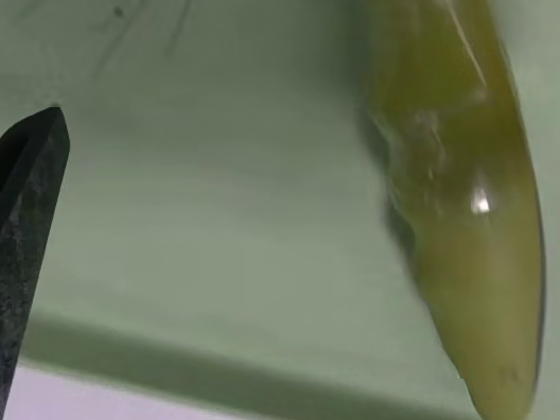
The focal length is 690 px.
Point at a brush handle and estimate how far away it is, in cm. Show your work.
Position in the image: (442, 92)
Edges: (397, 209), (533, 177)
Size in pixels = √((533 − 397)² + (209 − 177)²) = 140 px
Actual size ≈ 2.8 cm
Distance = focal length × actual size / size in pixels = 690 × 2.8 / 140 = 13.8 cm
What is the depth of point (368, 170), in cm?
16.3
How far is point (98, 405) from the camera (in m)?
0.184
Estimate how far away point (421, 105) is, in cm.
13.0
